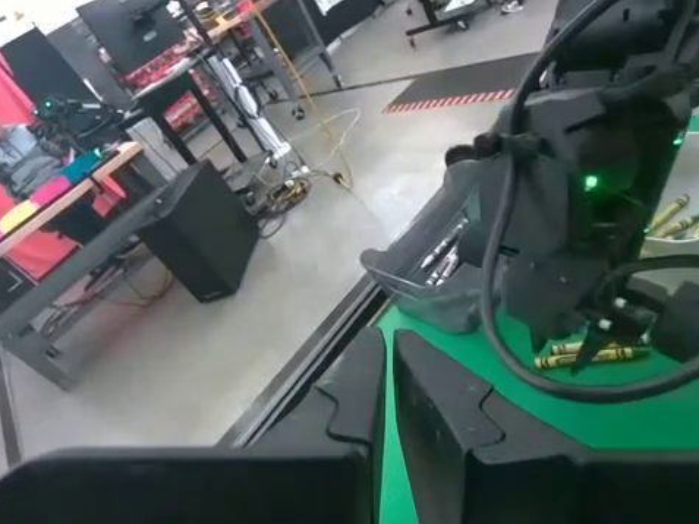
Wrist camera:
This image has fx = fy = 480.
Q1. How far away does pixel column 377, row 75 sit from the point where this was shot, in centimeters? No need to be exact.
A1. 417cm

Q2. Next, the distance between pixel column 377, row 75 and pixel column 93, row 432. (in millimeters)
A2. 3451mm

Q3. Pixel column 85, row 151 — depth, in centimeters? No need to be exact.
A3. 280cm

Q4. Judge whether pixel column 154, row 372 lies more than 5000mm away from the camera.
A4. nope

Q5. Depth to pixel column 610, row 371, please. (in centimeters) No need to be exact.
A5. 39cm

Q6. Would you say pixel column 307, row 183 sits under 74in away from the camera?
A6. nope

